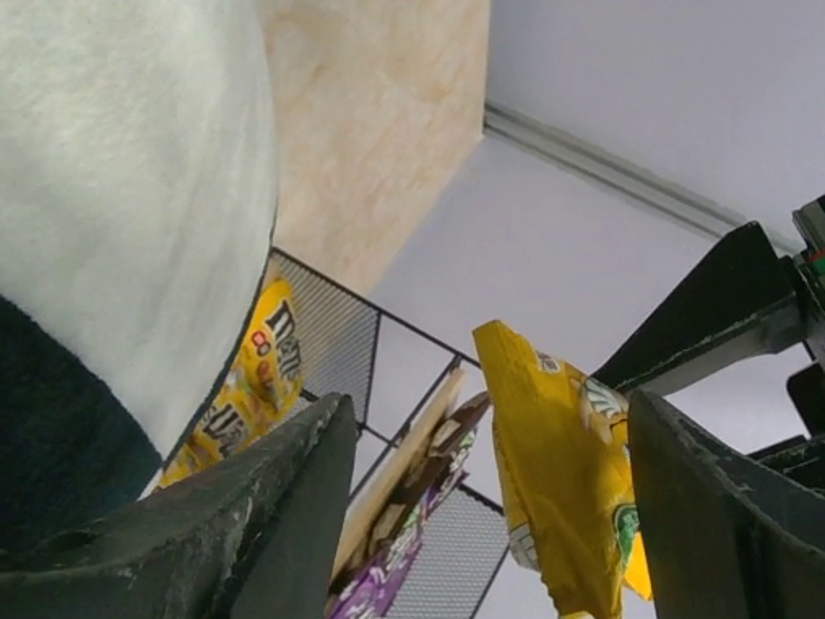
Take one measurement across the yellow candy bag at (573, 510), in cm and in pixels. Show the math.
Actual size ≈ 5.6 cm
Edges: (548, 357), (591, 615)
Size in the image = √((591 - 548)² + (615 - 357)²) = 262 px
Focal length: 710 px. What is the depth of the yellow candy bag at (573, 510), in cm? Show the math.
Depth = focal length × actual size / size in the image = 710 × 5.6 / 262 = 15.2 cm
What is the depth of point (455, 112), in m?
0.714
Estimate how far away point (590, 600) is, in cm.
14.1
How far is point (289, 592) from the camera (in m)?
0.101
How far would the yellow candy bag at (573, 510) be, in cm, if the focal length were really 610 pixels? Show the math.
Depth = focal length × actual size / size in the image = 610 × 5.6 / 262 = 13.0 cm
